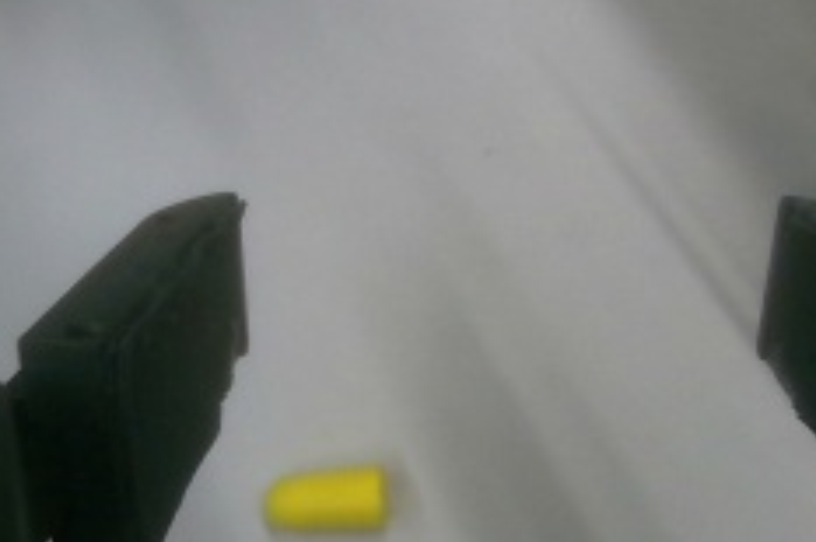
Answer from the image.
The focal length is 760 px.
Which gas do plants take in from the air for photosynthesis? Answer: Carbon dioxide
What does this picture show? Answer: A small yellow object shaped like a foam earplug lies on a pale, whitish surface, with the dark jaws of a gripper at the left and right.
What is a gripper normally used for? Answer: Grasping and holding objects
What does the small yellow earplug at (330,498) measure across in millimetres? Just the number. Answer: 11
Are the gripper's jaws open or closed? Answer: Open
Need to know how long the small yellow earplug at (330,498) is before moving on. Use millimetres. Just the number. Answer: 25
